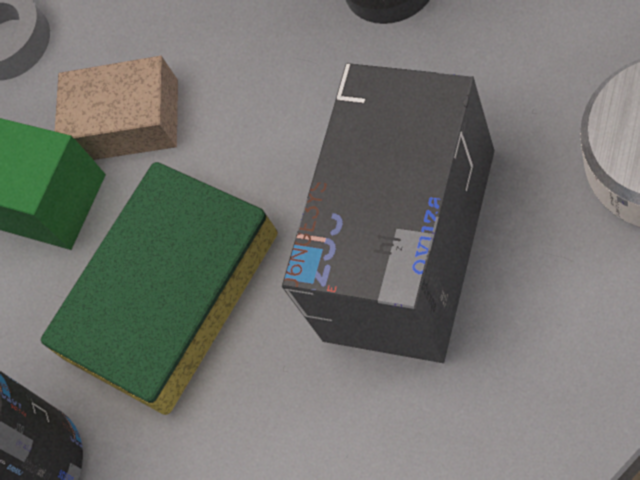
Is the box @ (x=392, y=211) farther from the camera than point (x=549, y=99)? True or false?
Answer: False.
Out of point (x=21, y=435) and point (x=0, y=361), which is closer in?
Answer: Point (x=21, y=435).
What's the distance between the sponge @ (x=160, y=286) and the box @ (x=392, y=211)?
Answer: Approx. 14.1 centimeters.
